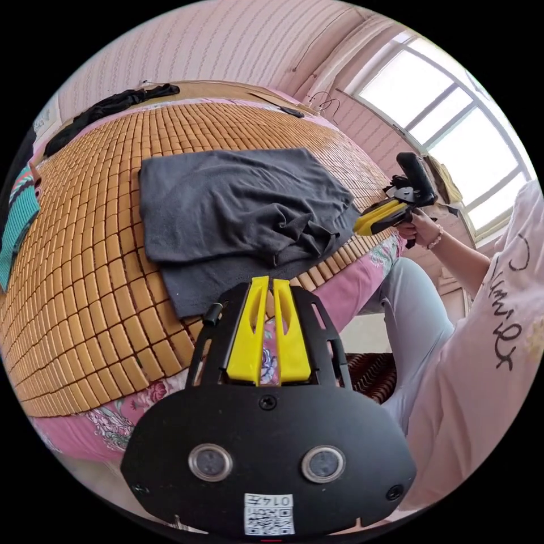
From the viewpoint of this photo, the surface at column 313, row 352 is 0.069 meters away.
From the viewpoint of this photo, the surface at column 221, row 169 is 0.280 meters away.
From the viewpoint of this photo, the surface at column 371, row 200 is 0.530 meters away.
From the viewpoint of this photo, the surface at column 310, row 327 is 0.081 meters away.
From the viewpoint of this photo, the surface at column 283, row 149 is 0.396 meters away.
